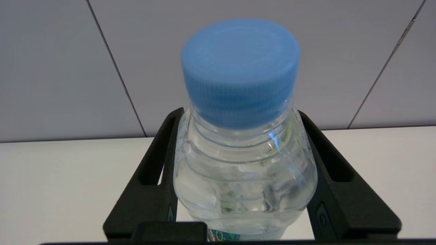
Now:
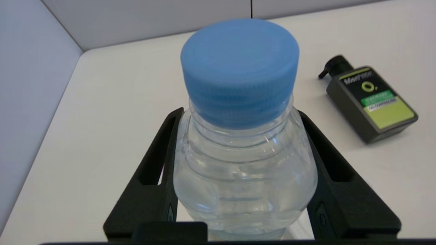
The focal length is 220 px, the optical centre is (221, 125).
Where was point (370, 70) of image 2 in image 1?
out of view
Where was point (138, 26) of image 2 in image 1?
[9, 131]
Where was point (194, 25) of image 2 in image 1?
[78, 135]
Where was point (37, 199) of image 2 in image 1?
out of view
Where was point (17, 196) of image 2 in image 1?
out of view
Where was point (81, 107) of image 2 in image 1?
out of view
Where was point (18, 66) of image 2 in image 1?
out of view
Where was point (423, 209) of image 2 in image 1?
out of view
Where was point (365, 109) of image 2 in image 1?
out of view
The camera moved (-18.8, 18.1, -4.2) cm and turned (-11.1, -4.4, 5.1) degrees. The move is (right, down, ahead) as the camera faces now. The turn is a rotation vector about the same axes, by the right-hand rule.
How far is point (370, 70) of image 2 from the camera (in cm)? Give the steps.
Same point in image 1: out of view, so can't triangulate
Estimated depth ≈ 31.7 cm
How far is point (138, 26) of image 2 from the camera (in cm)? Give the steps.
Same point in image 1: (9, 131)
Lens distortion: small
Without the rotation = (9, 131) rotated by (11.1, 4.4, -5.1) degrees = (38, 106)
Parallax in x = 38 − 138 = -100 px
Pixels from centre = 38 − 221 = -183 px
Depth = (focal length × move right − pixels from centre × move ahead) / parallax = (220 × (-18.8) − (-183) × (-4.2)) / (-100) = (-4136 − 768.6) / (-100) = -4904.6 / (-100) = 49.0 cm
